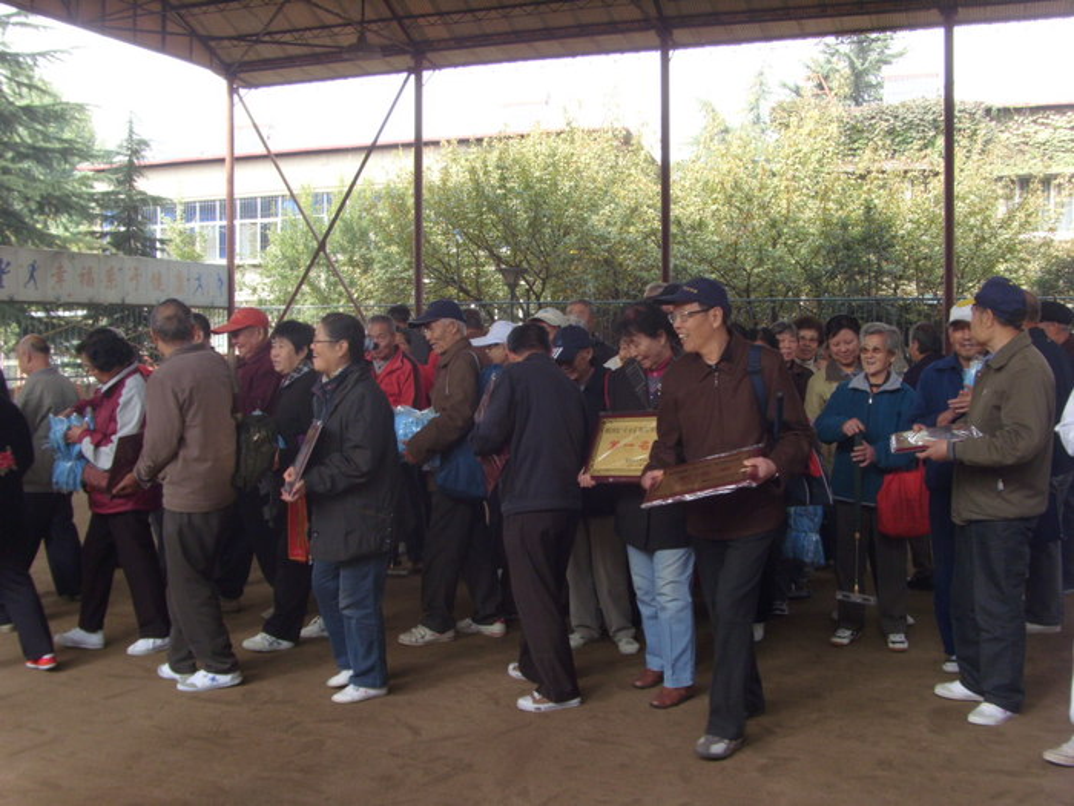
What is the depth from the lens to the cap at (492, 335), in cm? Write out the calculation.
Opposite edges: (476, 347), (511, 321)
Physical size across the view ~ 21.3 cm
Size in the image = sqrt((511 - 476)**2 + (347 - 321)**2) = 44 px
Focal length ~ 1120 px
Distance from the camera = focal length * physical size / size in the image = 1120 * 21.3 / 44 = 542.2 cm
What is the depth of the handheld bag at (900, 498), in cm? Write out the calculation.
Opposite edges: (903, 470), (903, 539)
Physical size across the view ~ 32.1 cm
Size in the image = 539 - 470 = 69 px
Distance from the camera = focal length * physical size / size in the image = 1120 * 32.1 / 69 = 521.0 cm
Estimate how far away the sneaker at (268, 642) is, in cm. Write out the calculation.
Opposite edges: (242, 641), (295, 644)
Physical size across the view ~ 24.8 cm
Size in the image = sqrt((295 - 242)**2 + (644 - 641)**2) = 53 px
Distance from the camera = focal length * physical size / size in the image = 1120 * 24.8 / 53 = 524.1 cm
